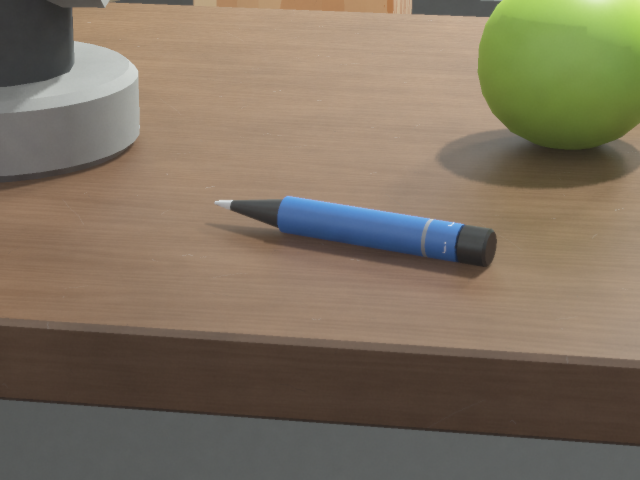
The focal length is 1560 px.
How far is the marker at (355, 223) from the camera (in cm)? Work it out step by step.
True span ≈ 1.4 cm
Opposite edges: (352, 243), (358, 207)
Span in the image = sqrt((358 - 352)^2 + (243 - 207)^2) = 36 px
Distance from the camera = focal length * true span / span in the image = 1560 * 1.4 / 36 = 60.7 cm
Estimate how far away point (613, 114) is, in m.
0.680
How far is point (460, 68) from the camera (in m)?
0.866
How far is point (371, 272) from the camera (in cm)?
56.0
